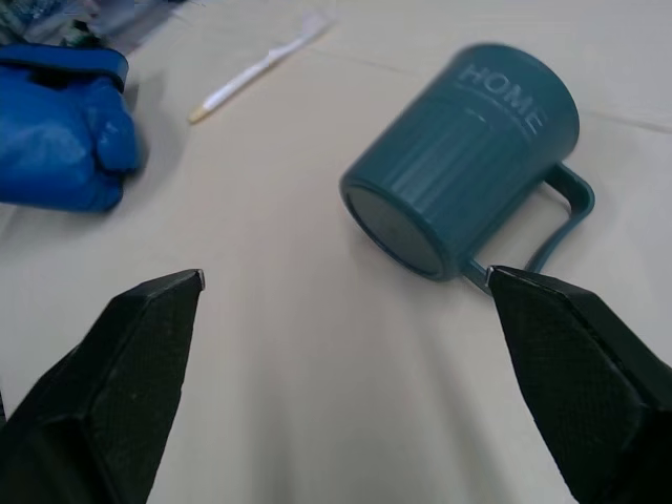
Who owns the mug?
Can't tell from the photo.

Depth estimate for the point at 141,328, please.
About 2.7 inches

How far is the point at 144,401 from where the picture was taken?
About 2.7 inches

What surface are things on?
They are on a pale, off-white surface.

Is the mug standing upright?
No, the mug is lying on its side.

